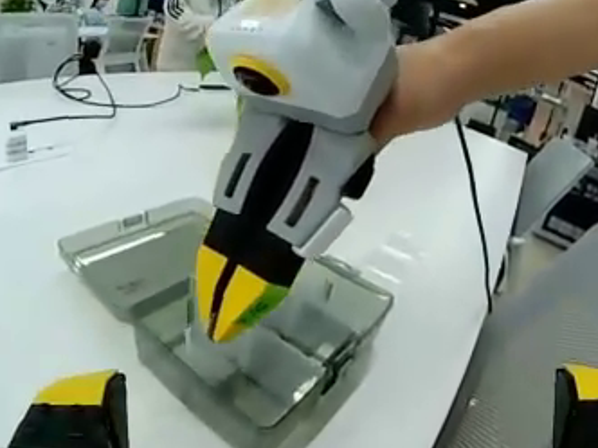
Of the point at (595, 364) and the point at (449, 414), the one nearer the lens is the point at (595, 364).
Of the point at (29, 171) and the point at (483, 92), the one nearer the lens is the point at (483, 92).
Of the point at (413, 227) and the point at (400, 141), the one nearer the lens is the point at (413, 227).
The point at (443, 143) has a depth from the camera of 46.6 in.
